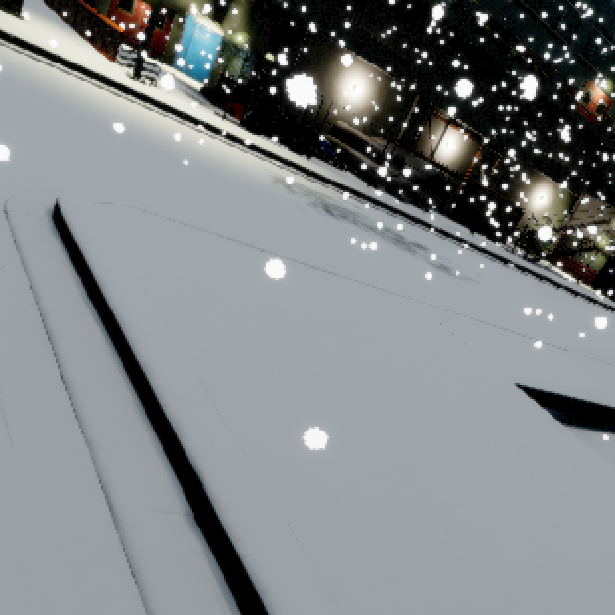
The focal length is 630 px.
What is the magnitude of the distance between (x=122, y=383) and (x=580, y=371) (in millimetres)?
9349

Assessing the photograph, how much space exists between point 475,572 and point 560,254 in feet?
110

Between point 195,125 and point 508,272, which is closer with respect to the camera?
point 195,125

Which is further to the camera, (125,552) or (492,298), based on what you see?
(492,298)

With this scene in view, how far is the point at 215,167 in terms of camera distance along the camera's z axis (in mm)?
15002

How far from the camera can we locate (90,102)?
15245 mm

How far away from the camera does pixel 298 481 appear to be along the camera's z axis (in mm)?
3693

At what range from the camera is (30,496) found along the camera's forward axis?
3.12m

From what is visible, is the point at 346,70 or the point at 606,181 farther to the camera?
the point at 606,181

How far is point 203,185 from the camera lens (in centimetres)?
1251

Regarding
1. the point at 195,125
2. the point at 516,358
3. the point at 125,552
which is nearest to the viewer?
the point at 125,552

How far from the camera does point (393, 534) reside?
11.7 feet

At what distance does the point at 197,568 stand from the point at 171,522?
0.34 m

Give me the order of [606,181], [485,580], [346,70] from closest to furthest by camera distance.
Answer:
[485,580]
[346,70]
[606,181]

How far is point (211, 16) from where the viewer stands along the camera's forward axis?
124 feet

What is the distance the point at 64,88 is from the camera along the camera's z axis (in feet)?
50.3

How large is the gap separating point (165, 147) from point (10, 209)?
8105mm

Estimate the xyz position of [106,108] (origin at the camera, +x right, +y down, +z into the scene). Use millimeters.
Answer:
(-4245, -4120, 15505)

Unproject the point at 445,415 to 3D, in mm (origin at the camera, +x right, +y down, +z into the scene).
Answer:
(1324, 1037, 5883)

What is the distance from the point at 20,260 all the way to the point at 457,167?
35.8 meters

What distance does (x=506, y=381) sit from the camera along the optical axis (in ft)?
26.6

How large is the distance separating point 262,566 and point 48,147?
837 centimetres

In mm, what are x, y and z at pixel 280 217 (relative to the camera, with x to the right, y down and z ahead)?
(-454, -1659, 13188)
